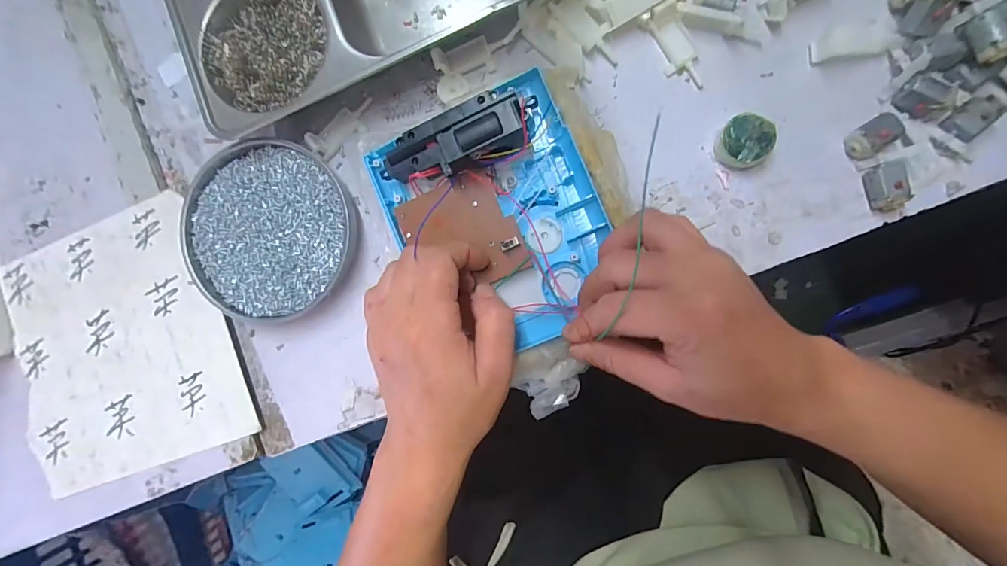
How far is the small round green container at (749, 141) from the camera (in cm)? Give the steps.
Edge pixels: (716, 141), (776, 141)
Physical size ~ 4.0 cm
Apparent size = 776 - 716 = 60 px
Focal length ~ 430 px
Depth = focal length * physical size / apparent size = 430 * 4.0 / 60 = 28.7 cm
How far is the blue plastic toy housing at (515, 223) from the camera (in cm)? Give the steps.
Edge pixels: (441, 112), (554, 339)
Physical size ~ 16.0 cm
Apparent size = sqrt((554 - 441)**2 + (339 - 112)**2) = 254 px
Depth = focal length * physical size / apparent size = 430 * 16.0 / 254 = 27.1 cm
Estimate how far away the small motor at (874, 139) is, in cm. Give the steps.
Edge pixels: (846, 155), (899, 119)
Physical size ~ 4.1 cm
Apparent size = sqrt((899 - 846)**2 + (155 - 119)**2) = 64 px
Depth = focal length * physical size / apparent size = 430 * 4.1 / 64 = 27.5 cm
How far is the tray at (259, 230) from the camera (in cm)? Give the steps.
Edge pixels: (269, 138), (269, 321)
Physical size ~ 14.2 cm
Apparent size = 321 - 138 = 183 px
Depth = focal length * physical size / apparent size = 430 * 14.2 / 183 = 33.4 cm
